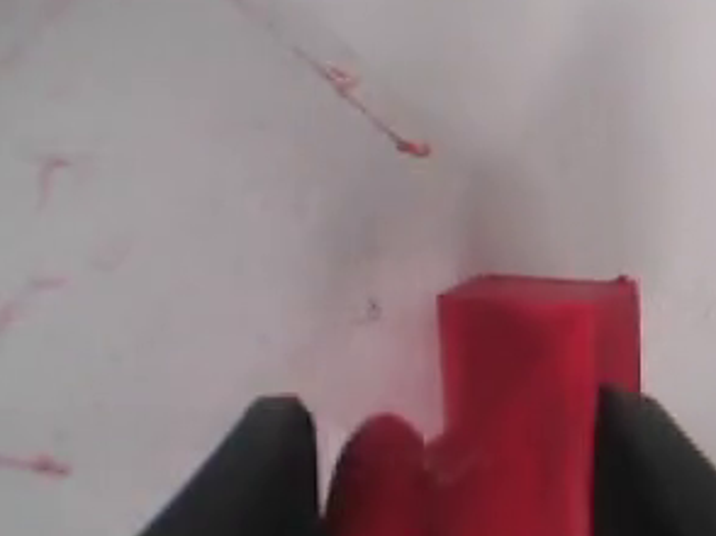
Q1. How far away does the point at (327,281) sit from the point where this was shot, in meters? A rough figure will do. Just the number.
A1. 0.14

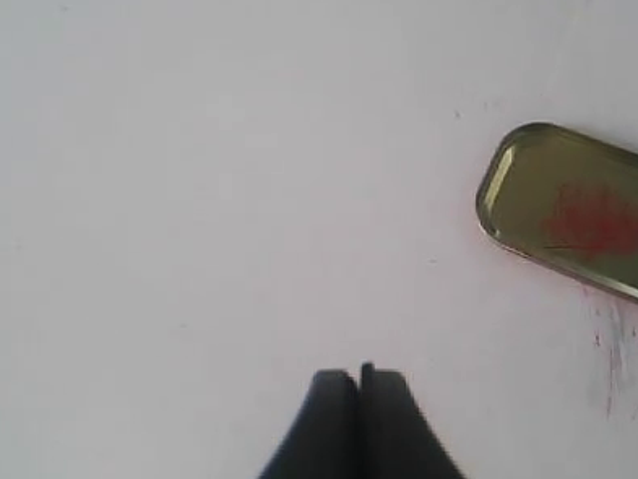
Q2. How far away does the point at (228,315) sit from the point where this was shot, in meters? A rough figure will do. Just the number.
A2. 0.45

